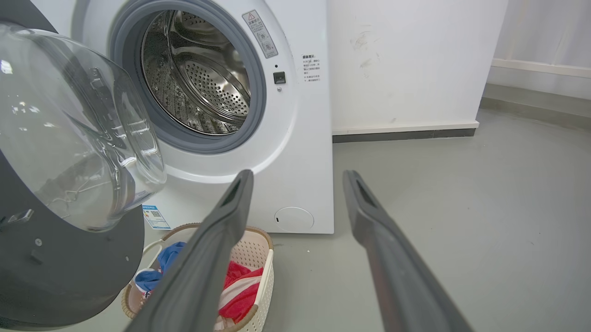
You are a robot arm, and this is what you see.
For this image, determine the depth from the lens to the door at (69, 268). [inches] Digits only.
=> 9.1
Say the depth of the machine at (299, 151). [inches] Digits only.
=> 20.4
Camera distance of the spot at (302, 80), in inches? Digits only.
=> 16.8
